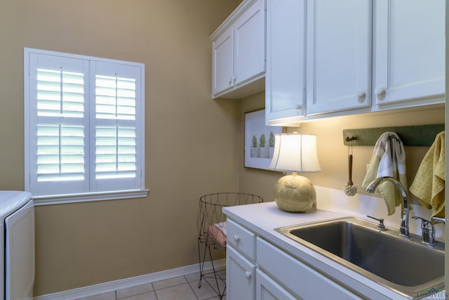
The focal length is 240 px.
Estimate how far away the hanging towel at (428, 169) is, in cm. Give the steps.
Edges: (441, 131), (441, 217)
Physical size ≈ 36.3 cm
Size in the image = 217 - 131 = 86 px
Distance from the camera = focal length * physical size / size in the image = 240 * 36.3 / 86 = 101.3 cm
